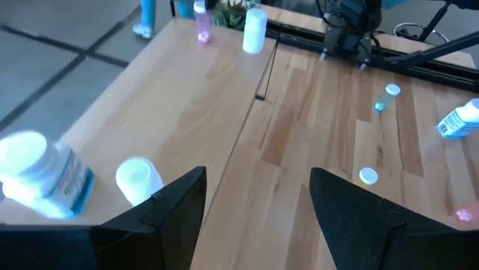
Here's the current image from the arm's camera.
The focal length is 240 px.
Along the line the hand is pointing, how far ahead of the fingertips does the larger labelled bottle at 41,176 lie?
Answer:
2.6 inches.
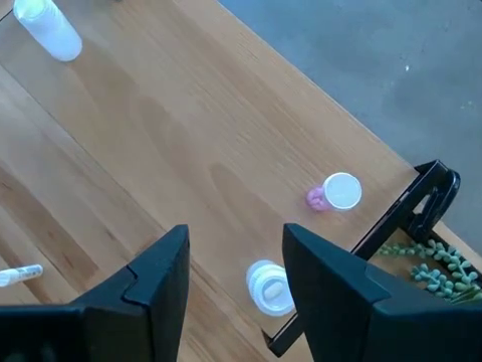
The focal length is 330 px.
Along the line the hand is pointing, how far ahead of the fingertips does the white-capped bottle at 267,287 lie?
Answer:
3.6 inches.
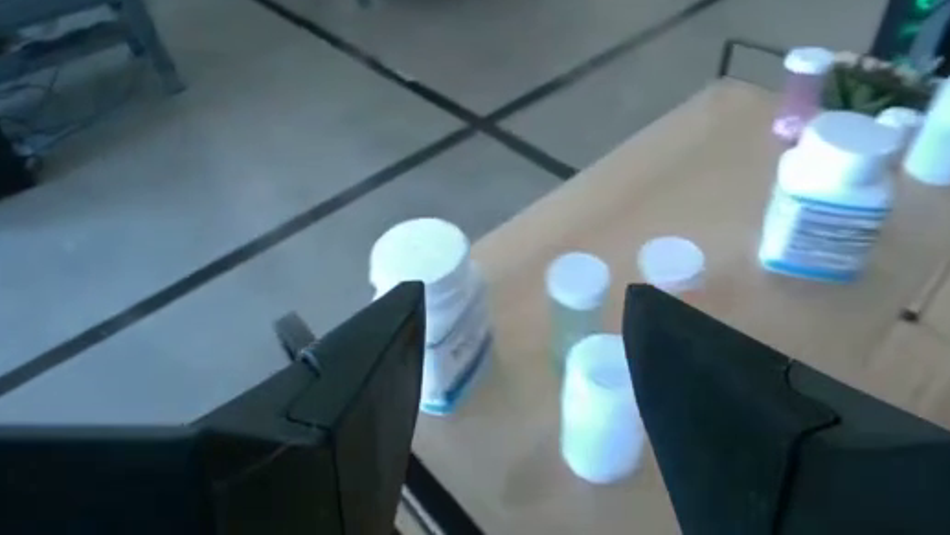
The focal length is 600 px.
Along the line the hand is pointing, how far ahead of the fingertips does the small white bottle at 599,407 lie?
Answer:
3.2 inches.
